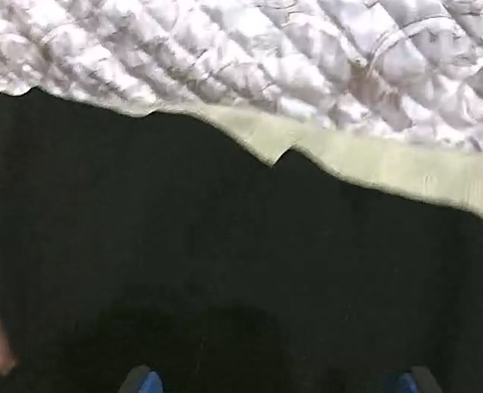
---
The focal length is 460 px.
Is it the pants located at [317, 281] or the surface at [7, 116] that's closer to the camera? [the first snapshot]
The pants located at [317, 281].
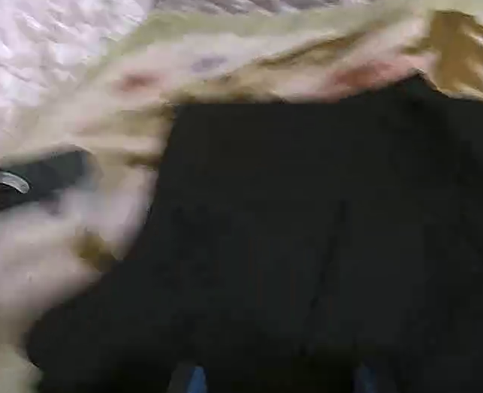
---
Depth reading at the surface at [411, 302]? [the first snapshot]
About 18.5 cm.
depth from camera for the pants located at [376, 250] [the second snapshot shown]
About 16.1 cm.
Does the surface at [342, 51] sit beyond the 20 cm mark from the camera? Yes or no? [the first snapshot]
Yes.
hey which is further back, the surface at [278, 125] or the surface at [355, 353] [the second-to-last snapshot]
The surface at [278, 125].
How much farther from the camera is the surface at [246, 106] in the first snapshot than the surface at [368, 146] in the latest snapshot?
16.2 cm.
